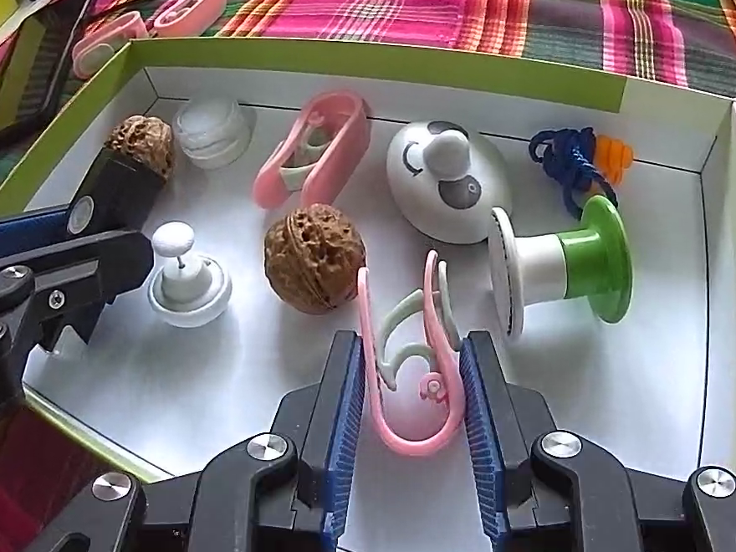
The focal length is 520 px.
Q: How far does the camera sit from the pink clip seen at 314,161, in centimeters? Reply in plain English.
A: From the viewpoint of this photo, the pink clip seen at 314,161 is 17.1 cm away.
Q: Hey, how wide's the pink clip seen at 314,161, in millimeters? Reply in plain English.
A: The pink clip seen at 314,161 has a width of 25 mm.
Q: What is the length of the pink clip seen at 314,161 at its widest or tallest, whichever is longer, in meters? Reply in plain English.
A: The true length of the pink clip seen at 314,161, not its pixel size, is 0.042 m.
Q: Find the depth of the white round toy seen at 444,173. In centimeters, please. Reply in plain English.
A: Relative to the camera, the white round toy seen at 444,173 sits at a depth of 14.5 cm.
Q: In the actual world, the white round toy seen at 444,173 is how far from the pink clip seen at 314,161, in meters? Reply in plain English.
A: In the real scene, the white round toy seen at 444,173 and the pink clip seen at 314,161 are separated by 0.049 m, point to point.
